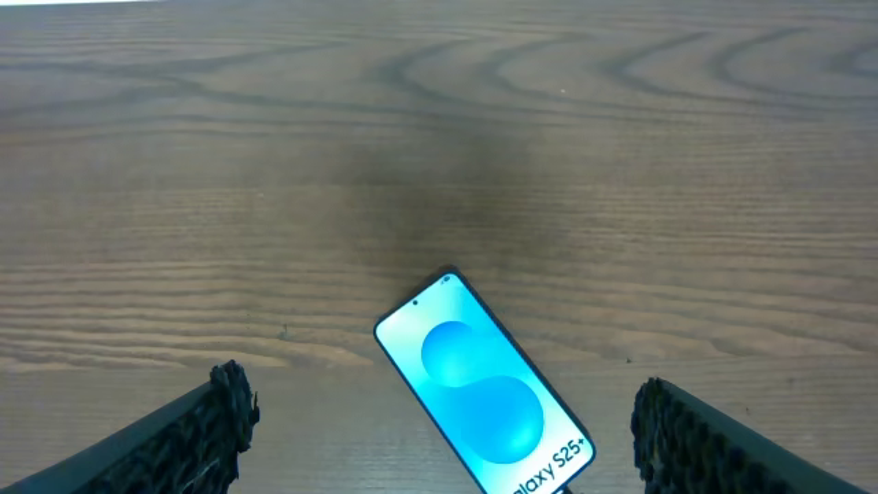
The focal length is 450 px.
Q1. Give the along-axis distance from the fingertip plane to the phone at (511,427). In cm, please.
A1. ~13.7 cm.

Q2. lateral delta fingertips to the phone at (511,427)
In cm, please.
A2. Right: 4.5 cm.

